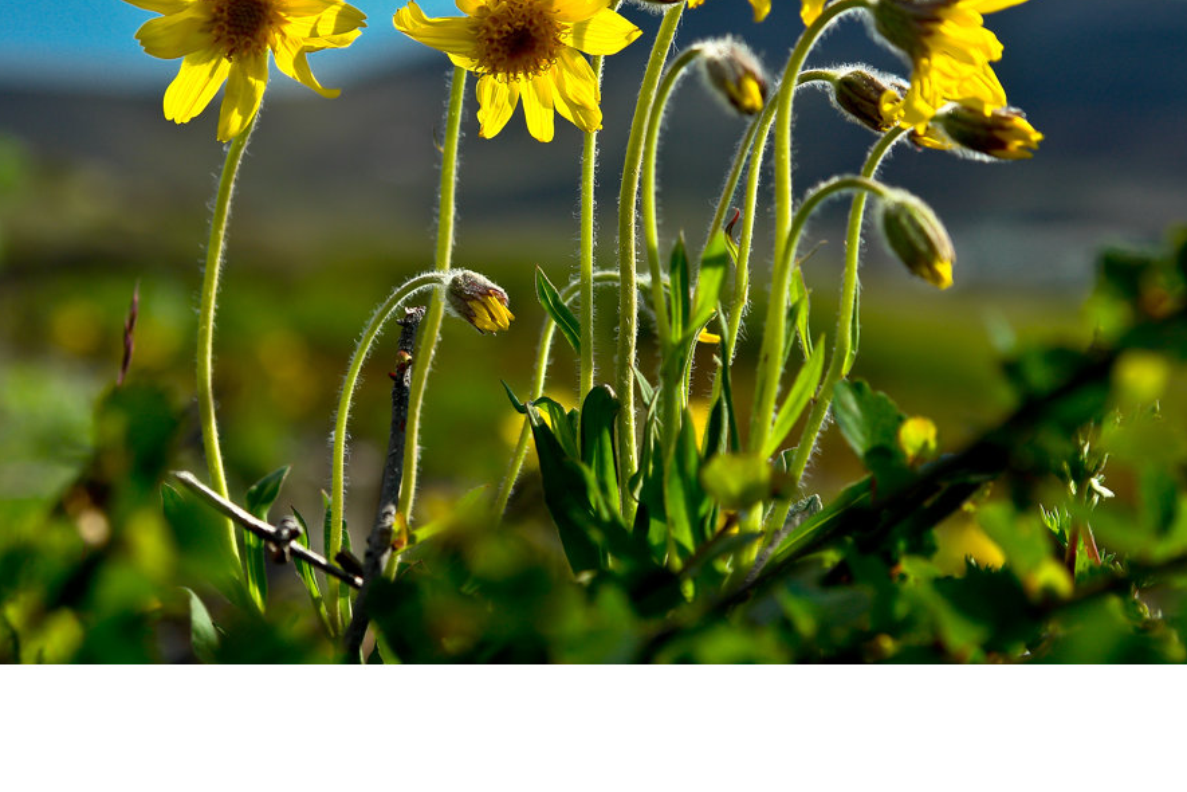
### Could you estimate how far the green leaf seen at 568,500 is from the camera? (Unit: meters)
Around 0.251 m

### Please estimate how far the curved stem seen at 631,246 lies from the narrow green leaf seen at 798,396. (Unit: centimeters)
Around 3.9 cm

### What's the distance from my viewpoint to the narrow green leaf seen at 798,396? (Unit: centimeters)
Around 27.8 cm

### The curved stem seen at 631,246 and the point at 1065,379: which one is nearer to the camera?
The point at 1065,379

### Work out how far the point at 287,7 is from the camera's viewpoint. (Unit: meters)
Around 0.290 m

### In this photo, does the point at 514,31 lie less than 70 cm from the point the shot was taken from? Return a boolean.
True

